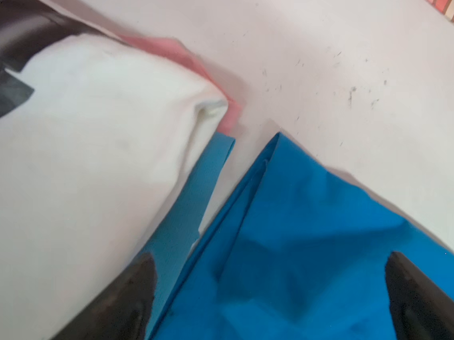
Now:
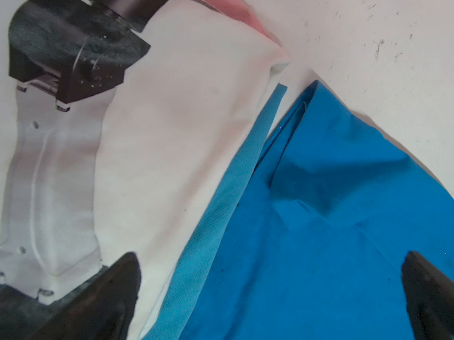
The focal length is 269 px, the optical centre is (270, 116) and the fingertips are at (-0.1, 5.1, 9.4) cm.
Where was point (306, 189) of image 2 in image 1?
[270, 281]
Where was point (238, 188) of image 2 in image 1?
[165, 287]
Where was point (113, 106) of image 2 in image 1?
out of view
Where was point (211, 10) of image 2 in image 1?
[123, 45]
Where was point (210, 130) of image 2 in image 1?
[114, 198]
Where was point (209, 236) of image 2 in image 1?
out of view
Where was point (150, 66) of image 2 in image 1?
[32, 117]
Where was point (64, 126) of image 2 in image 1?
out of view
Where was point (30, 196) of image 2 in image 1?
out of view
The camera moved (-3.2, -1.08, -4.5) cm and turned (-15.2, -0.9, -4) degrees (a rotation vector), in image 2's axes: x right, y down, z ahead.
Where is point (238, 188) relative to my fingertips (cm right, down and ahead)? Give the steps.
Same point in image 1: (165, 287)
Lens distortion: small
With the camera's turn undone = (165, 287) rotated by (15.2, 0.9, 4) degrees = (173, 193)
Parallax in x = 173 − 238 = -65 px
Pixels from centre = 173 − 270 = -97 px
Depth = (focal length × move right − pixels from centre × move ahead) ÷ parallax = (269 × (-3.2) − (-97) × (-4.5)) ÷ (-65) = (-860.8 − 436.5) ÷ (-65) = -1297.3 ÷ (-65) = 20.0 cm
Right of the camera ≈ -2.3 cm
Down from the camera ≈ 5.0 cm
From the fingertips = (right, down, depth) − fingertips = (-2.3, 5.0, 20.0) − (-0.1, 5.1, 9.4) = (-2.2, -0.1, 10.6) cm
Between the fingers? no
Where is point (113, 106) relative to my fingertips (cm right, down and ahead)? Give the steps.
Same point in image 1: out of view, so can't triangulate
Depth ≈ 15.0 cm
Right of the camera = (x − centre x) × depth ÷ focal length = (113 − 270) × 15.0 ÷ 269 = -8.8 cm
Down from the camera = (y − centre y) × depth ÷ focal length = (106 − 116) × 15.0 ÷ 269 = -0.6 cm
From the fingertips = (right, down, depth) − fingertips = (-8.8, -0.6, 15.0) − (-0.1, 5.1, 9.4) = (-8.7, -5.7, 5.6) cm
Between the fingers? no
